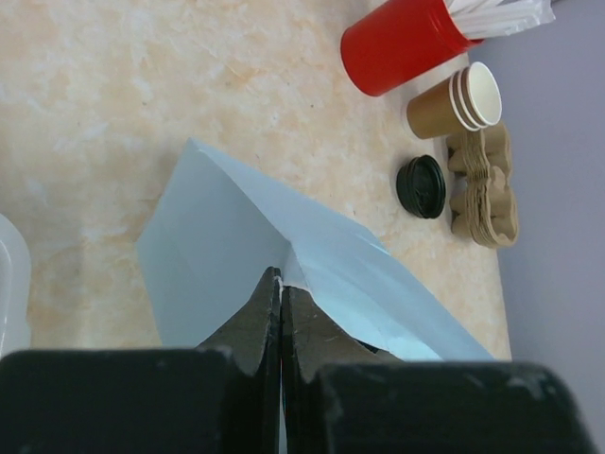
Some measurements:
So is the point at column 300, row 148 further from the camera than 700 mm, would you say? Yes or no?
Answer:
no
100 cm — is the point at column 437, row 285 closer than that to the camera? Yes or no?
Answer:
yes
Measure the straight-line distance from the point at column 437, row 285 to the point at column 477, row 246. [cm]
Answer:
roughly 15.1 cm
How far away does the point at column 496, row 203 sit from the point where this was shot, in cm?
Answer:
roughly 67.8 cm
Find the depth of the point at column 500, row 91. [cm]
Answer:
roughly 84.0 cm
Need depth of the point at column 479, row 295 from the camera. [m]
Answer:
roughly 0.712 m
